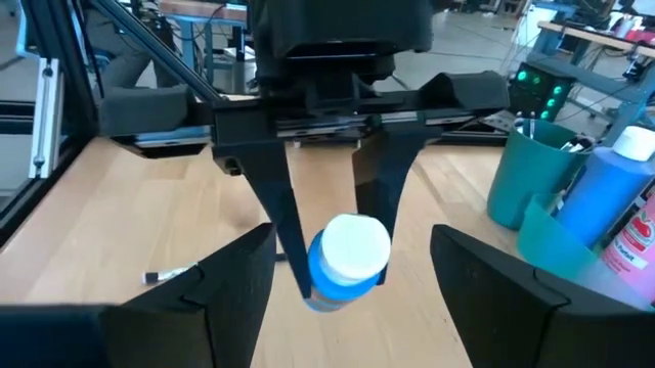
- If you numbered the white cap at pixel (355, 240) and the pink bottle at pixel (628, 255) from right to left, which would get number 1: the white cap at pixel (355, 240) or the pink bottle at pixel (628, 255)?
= the pink bottle
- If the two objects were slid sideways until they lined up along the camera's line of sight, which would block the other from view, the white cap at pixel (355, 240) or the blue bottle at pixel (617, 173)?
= the white cap
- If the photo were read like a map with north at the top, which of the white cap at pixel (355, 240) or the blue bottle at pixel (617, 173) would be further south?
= the white cap
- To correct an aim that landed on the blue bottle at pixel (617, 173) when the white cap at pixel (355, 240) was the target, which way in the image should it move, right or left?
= left
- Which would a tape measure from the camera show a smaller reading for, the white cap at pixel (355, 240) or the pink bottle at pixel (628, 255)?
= the white cap
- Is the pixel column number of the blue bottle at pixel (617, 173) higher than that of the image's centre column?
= yes
